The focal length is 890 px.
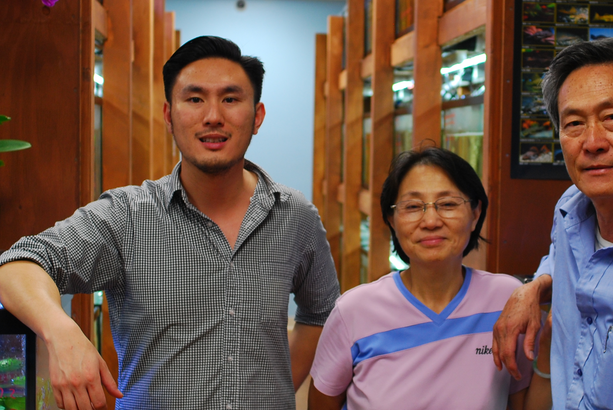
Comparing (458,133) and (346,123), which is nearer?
(458,133)

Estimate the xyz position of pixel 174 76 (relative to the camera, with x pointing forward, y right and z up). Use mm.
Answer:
(1835, -262, 258)

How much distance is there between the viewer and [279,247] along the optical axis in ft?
5.99

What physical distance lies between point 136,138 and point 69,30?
2899mm

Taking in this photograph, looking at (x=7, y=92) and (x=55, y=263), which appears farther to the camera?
(x=7, y=92)

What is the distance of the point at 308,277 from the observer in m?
1.96

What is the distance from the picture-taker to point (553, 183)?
2861mm

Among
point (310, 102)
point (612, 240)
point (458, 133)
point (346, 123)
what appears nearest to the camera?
point (612, 240)

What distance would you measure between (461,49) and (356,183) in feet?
11.3

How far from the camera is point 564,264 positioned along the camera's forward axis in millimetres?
1575

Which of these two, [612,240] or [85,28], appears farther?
[85,28]

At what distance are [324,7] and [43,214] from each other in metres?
8.56

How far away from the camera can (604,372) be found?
1.38m

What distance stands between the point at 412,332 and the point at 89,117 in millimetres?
1398

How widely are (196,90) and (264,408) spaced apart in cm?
63

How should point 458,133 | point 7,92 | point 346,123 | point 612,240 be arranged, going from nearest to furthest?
1. point 612,240
2. point 7,92
3. point 458,133
4. point 346,123

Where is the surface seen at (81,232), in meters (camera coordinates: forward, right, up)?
(1.70, -0.41, -0.05)

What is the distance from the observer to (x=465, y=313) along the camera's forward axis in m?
1.70

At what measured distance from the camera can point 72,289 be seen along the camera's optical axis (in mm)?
1714

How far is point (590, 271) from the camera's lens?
1.48 m

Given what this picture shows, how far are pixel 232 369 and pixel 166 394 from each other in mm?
132

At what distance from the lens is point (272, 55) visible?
10831mm

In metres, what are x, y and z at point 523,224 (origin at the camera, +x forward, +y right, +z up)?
(2.87, 0.71, -0.06)
